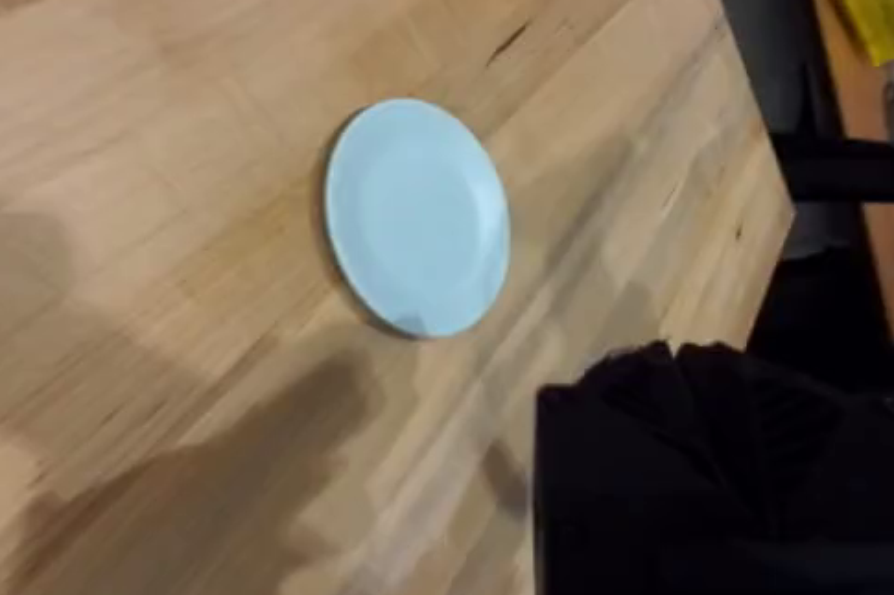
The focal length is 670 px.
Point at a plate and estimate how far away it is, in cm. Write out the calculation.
Position in the image: (417, 209)
Opposite edges: (417, 100), (417, 336)
Apparent size = 336 - 100 = 236 px
True size: about 11.4 cm
Distance from the camera = focal length * true size / apparent size = 670 * 11.4 / 236 = 32.4 cm
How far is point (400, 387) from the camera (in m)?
0.309
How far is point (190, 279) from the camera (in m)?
0.242
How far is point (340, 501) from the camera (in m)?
0.280
